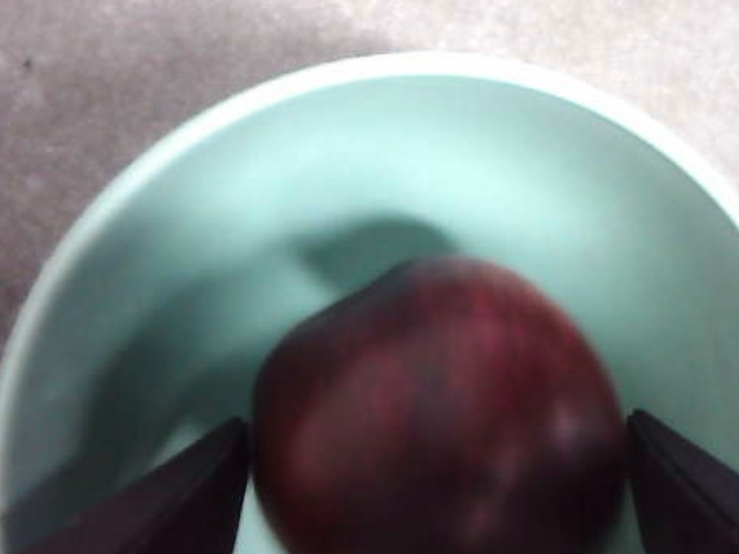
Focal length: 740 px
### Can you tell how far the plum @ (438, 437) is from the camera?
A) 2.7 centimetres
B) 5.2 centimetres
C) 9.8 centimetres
C

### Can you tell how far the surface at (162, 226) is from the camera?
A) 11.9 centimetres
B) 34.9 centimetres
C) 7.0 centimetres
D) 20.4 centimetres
A

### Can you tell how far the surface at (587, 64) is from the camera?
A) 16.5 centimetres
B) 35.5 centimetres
A

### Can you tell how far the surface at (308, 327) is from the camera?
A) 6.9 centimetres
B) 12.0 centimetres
B

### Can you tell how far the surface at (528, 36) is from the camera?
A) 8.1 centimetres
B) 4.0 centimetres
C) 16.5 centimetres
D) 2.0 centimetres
C

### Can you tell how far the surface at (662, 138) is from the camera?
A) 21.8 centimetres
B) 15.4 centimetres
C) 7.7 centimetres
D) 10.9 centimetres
D

